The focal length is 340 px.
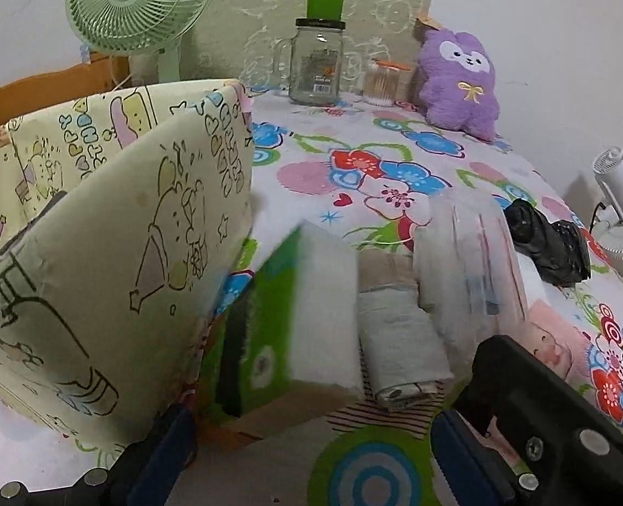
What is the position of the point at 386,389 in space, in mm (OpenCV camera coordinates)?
(30, 53, 122)

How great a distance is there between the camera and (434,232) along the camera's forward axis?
0.557ft

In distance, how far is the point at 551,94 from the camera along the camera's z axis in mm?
519

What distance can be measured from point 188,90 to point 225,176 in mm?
60

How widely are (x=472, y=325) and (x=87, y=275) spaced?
0.459ft

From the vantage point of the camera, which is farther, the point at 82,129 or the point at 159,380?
the point at 82,129

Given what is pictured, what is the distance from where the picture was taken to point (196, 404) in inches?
4.71

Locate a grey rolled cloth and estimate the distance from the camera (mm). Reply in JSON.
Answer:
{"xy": [400, 352], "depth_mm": 130}

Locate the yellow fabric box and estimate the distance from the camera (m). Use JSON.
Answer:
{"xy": [51, 286], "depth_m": 0.050}

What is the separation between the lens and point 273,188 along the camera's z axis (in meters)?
0.262

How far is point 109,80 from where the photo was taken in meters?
0.519

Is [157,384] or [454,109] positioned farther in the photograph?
[454,109]

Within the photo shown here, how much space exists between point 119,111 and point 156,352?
0.147 m

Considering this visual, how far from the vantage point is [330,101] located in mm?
476

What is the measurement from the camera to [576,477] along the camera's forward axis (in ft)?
0.109

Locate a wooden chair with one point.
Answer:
(7, 107)

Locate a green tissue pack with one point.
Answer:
[291,324]

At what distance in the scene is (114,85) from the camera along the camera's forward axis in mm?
530

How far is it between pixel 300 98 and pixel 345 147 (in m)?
0.184

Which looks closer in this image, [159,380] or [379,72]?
[159,380]

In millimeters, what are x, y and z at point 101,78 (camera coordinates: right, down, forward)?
(-411, -377, 514)
